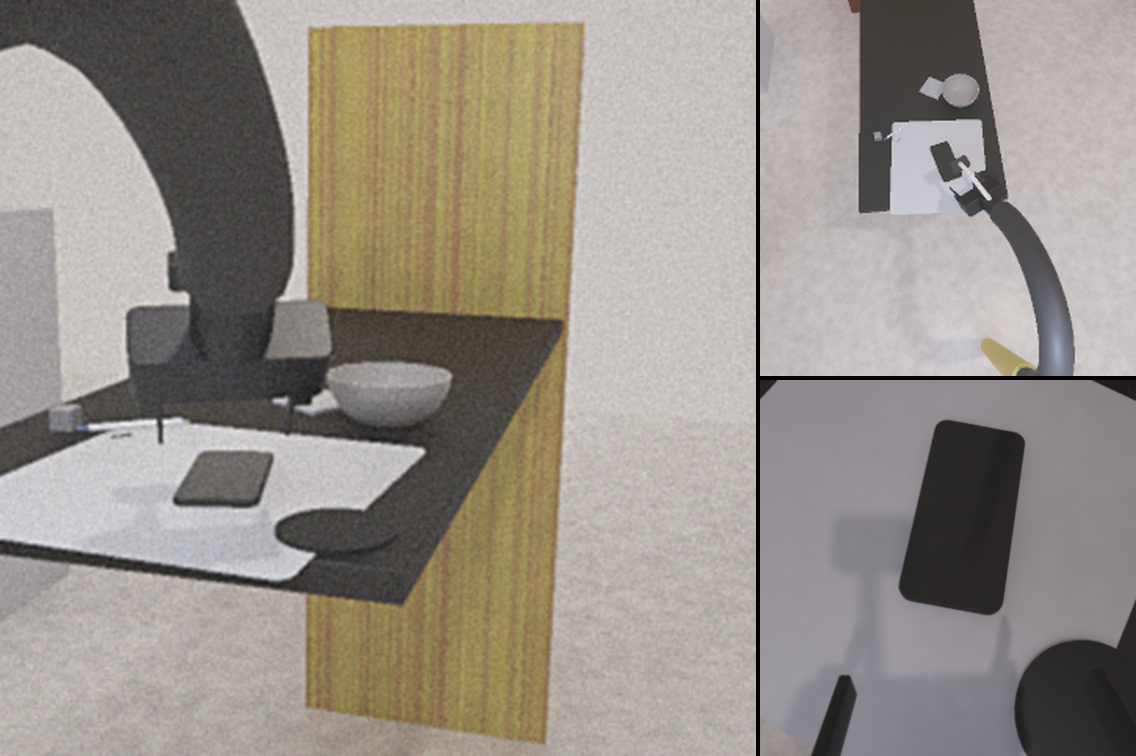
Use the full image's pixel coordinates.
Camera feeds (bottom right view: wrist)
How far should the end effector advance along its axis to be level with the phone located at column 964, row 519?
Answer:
The approach depth from the fingertips to the phone located at column 964, row 519 is about 13.2 centimetres.
